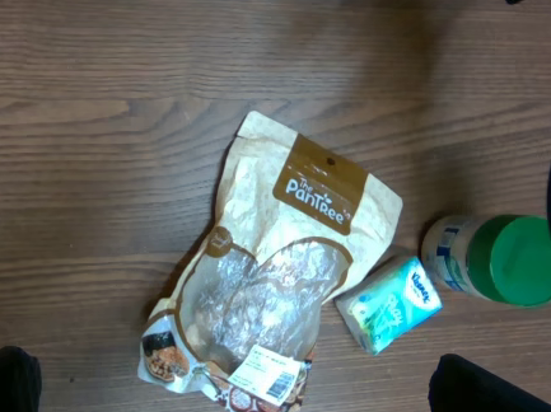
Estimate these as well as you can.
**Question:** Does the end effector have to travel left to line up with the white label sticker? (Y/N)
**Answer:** N

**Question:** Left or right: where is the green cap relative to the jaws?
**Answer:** right

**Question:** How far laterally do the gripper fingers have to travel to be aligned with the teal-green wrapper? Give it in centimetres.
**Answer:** 12.9 right

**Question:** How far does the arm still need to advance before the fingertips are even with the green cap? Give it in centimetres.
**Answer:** 17.5

